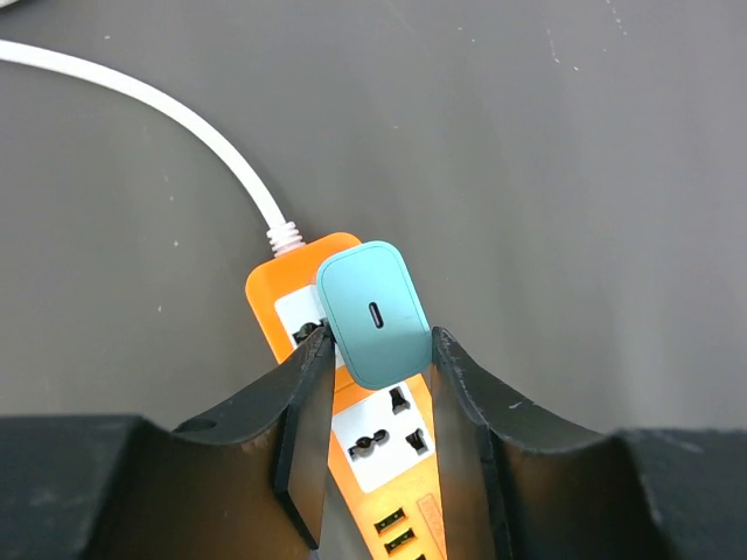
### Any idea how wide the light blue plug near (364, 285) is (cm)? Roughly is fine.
Maybe 3 cm.

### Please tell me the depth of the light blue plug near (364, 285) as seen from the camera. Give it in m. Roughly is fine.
Roughly 0.14 m.

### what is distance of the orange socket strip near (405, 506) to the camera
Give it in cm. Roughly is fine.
About 18 cm.

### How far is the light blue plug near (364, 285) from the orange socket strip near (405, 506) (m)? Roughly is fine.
Straight line: 0.10 m.

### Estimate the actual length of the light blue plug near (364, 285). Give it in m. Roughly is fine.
It measures roughly 0.04 m.

